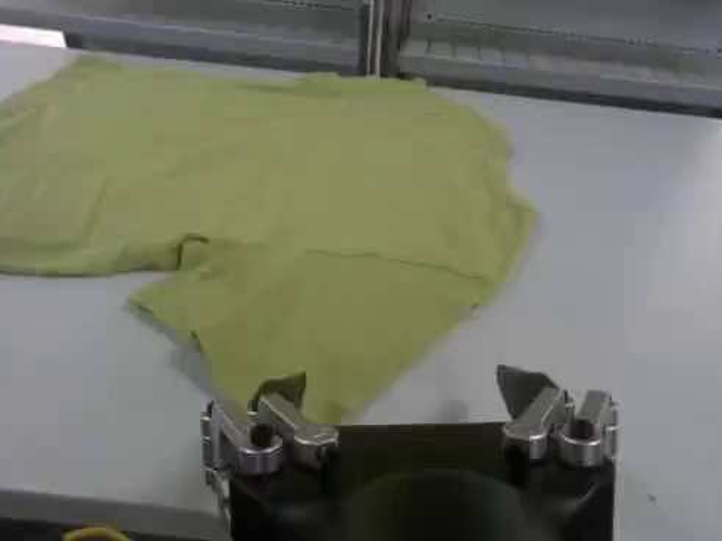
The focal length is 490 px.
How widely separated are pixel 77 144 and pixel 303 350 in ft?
1.092

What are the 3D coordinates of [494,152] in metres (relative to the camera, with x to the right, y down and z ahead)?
(0.136, -0.120, 0.489)

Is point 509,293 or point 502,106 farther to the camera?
point 502,106

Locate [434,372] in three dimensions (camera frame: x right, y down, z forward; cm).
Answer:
(3.9, 5.4, 25.7)

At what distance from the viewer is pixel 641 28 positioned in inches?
50.14

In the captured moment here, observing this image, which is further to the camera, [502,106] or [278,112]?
[502,106]

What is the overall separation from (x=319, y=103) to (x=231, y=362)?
401 mm

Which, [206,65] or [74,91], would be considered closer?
[74,91]

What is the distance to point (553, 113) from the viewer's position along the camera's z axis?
1.974ft

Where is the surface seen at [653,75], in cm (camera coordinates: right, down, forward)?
(66.0, -43.9, 105.6)

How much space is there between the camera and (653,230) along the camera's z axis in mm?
387

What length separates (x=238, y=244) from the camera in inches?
13.21

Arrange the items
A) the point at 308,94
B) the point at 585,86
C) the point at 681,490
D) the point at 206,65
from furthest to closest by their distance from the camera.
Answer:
the point at 585,86
the point at 206,65
the point at 308,94
the point at 681,490

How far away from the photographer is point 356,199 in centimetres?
39.6

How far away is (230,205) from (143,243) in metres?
0.073

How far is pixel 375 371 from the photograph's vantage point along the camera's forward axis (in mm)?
253

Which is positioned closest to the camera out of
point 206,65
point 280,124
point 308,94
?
point 280,124

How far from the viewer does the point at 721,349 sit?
27.8 cm

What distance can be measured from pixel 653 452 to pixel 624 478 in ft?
0.083

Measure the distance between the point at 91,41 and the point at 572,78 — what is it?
1351 millimetres

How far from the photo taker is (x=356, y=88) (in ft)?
2.045

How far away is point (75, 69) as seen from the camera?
0.615 metres

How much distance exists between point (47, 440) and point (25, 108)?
1.411 ft
